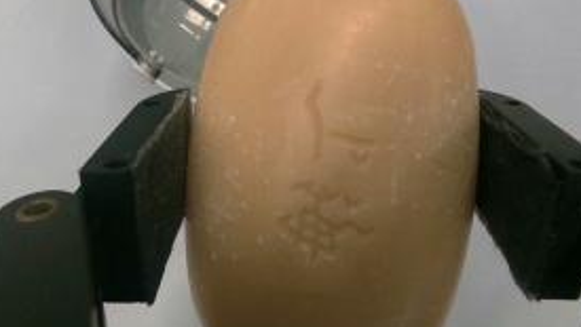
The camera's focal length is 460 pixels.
the spot at [53, 1] depth estimate (cm) = 20.3
distance from camera to the soap bar @ [332, 165] (cm) = 8.0
Distance (the soap bar @ [332, 165], the spot at [53, 1]) (cm) = 18.4
distant one of the spot at [58, 13], the spot at [292, 306] = spot at [58, 13]
the spot at [235, 273] range from camera (cm) = 8.6
